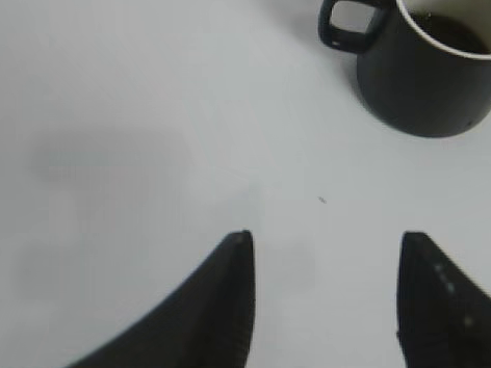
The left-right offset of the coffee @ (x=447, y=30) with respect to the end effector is 79 millimeters right.
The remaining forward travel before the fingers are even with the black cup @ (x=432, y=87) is 162 millimeters.
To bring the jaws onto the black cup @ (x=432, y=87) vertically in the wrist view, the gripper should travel 1 millimeter up.
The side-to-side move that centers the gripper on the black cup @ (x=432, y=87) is 58 millimeters right.
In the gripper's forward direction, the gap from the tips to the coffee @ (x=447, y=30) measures 223 millimeters.
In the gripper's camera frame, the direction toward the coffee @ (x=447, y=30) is up.
